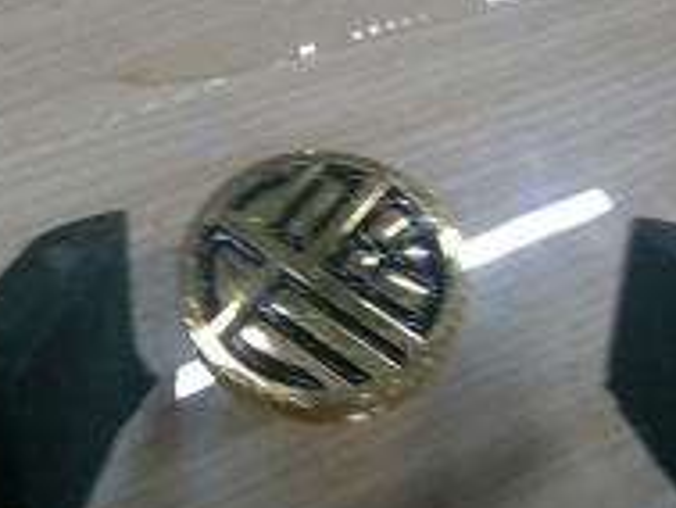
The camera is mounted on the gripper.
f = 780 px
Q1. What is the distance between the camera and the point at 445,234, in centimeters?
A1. 9.1 cm

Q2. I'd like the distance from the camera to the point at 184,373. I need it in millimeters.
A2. 116 mm

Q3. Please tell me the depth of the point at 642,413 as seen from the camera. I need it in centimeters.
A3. 10.1 cm

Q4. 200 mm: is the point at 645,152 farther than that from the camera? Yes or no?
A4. no

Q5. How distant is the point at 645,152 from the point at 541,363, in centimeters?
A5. 4.7 cm

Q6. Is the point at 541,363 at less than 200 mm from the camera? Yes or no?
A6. yes

